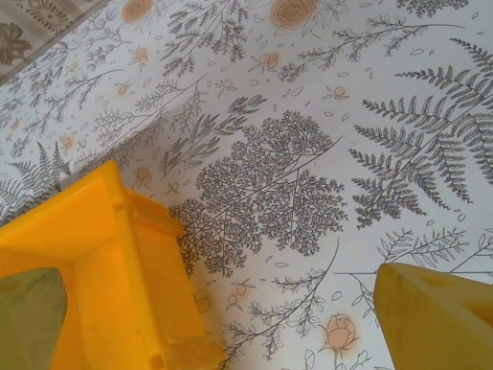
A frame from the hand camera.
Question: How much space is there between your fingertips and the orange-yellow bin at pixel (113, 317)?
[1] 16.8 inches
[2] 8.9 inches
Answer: [2] 8.9 inches

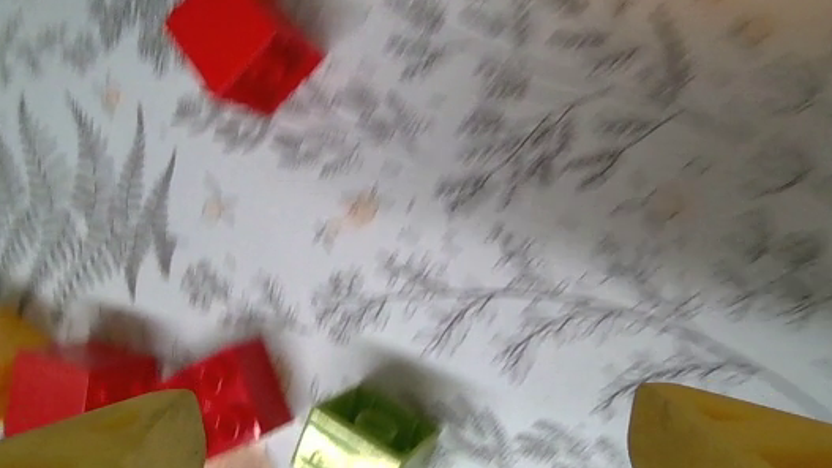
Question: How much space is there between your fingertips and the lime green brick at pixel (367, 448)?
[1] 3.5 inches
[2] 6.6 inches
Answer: [1] 3.5 inches

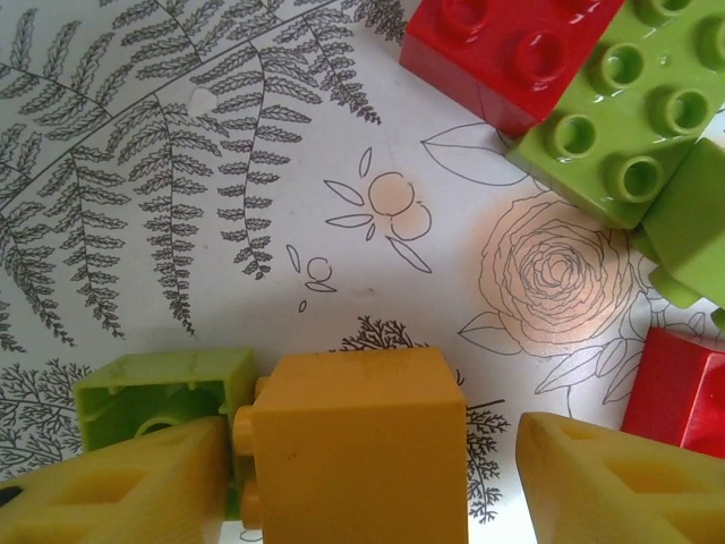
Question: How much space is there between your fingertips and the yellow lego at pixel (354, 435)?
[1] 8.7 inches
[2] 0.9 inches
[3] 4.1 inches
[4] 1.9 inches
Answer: [2] 0.9 inches

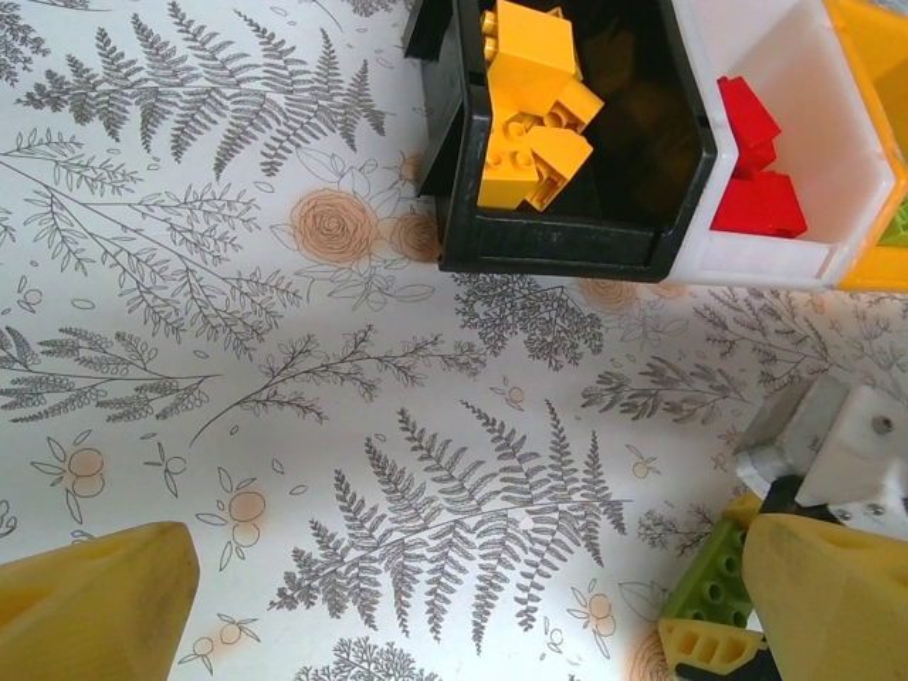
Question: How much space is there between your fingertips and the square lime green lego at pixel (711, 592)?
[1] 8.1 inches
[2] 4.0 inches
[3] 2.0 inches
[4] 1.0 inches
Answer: [1] 8.1 inches

